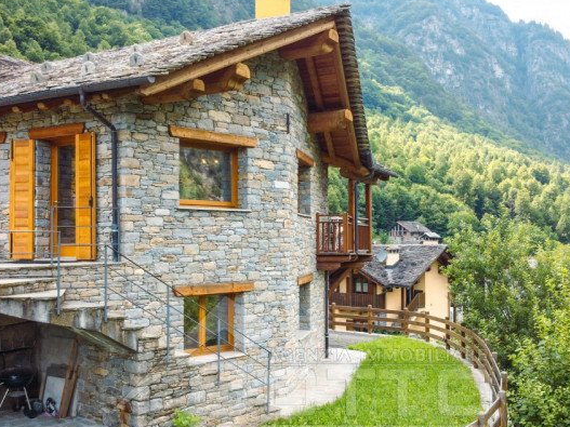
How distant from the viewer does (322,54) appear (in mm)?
12401

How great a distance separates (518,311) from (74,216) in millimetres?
13347

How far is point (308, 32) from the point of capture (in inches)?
439

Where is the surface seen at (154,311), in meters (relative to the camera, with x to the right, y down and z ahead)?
(-2.09, 1.58, 9.73)

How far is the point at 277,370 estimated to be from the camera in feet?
37.6

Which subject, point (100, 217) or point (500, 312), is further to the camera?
point (500, 312)

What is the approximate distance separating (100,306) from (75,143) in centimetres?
313

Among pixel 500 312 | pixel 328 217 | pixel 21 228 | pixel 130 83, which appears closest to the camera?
pixel 130 83

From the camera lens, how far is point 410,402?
37.9ft

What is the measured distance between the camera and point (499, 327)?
18.2 metres

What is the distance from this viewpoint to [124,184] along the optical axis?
9313 millimetres

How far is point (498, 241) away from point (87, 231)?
14057mm

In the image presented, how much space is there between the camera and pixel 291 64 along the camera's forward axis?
12.3 meters

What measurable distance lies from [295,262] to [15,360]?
5.40m

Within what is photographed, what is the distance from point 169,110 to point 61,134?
5.92 ft

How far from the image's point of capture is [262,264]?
441 inches

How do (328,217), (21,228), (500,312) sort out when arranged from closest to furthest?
(21,228) → (328,217) → (500,312)

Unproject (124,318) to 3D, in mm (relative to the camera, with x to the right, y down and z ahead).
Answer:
(-2211, 1451, 8416)

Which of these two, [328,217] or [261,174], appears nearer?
[261,174]

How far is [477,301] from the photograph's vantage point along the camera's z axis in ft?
61.7

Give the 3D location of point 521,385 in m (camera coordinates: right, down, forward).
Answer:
(4.35, 3.16, 10.98)

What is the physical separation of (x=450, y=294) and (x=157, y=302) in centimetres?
1380

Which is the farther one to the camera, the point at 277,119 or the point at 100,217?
the point at 277,119
